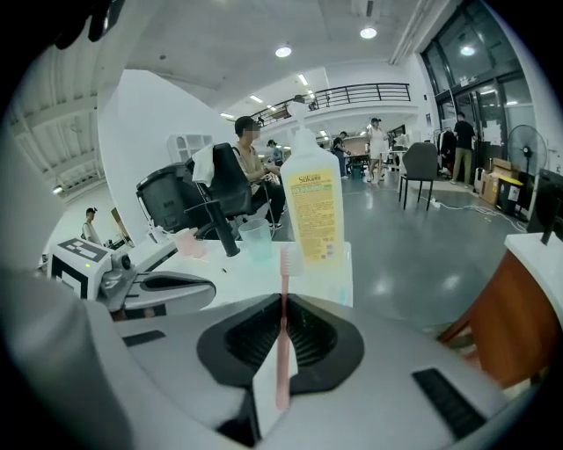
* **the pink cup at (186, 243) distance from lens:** 17.7 inches
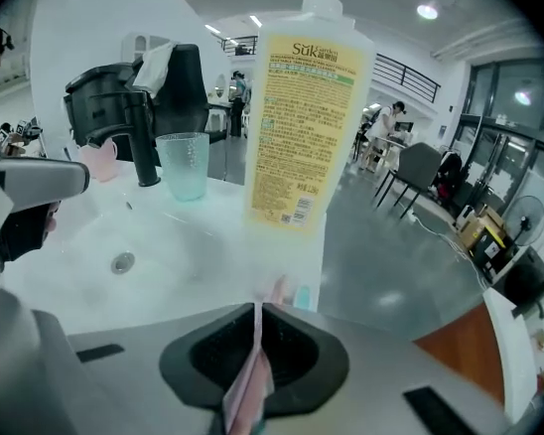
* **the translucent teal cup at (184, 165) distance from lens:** 7.1 inches
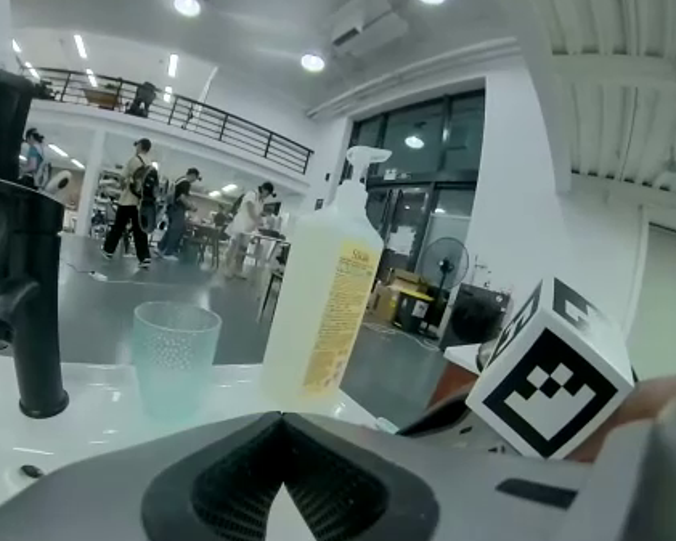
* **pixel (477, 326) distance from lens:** 108.8 inches
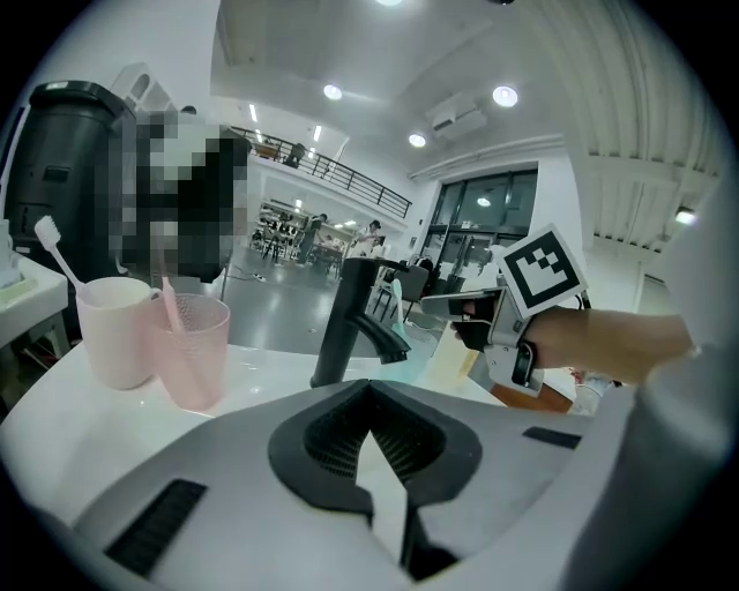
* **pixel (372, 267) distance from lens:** 7.3 inches
